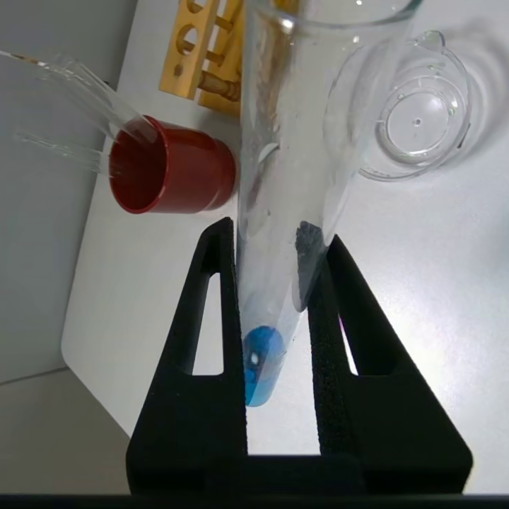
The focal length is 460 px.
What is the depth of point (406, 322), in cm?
32.9
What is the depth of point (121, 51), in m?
0.54
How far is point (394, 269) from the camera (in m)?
0.34
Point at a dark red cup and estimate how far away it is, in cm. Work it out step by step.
Position in the image: (172, 170)
Endpoints: (172, 124), (172, 212)
Span in the image = 212 - 124 = 88 px
True span: about 7.3 cm
Distance from the camera = focal length * true span / span in the image = 460 * 7.3 / 88 = 38.2 cm
